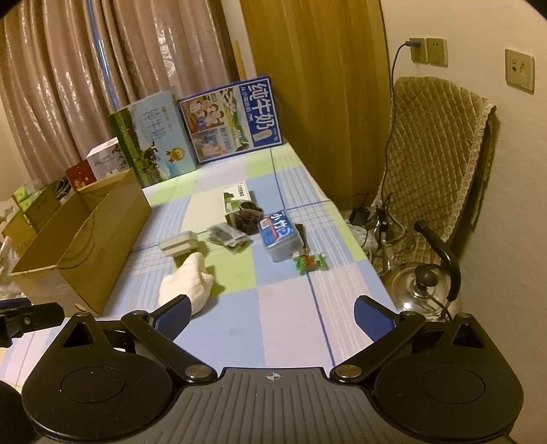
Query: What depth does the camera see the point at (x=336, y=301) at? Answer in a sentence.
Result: It's 0.317 meters away.
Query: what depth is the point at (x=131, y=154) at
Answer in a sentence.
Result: I'd estimate 0.673 meters.
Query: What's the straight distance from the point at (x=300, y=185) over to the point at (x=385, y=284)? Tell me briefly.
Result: Somewhere around 0.287 meters.
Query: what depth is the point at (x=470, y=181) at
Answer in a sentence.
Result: Its depth is about 0.502 meters.
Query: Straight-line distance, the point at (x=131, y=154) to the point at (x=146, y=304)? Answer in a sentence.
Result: I'd say 0.525 meters.
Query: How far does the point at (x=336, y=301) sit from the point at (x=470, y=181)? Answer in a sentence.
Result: They're about 0.513 meters apart.
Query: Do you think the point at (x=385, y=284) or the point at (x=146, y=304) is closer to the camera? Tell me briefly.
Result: The point at (x=146, y=304), it seems.
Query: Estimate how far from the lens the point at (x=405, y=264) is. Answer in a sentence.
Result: Its depth is about 0.524 meters.
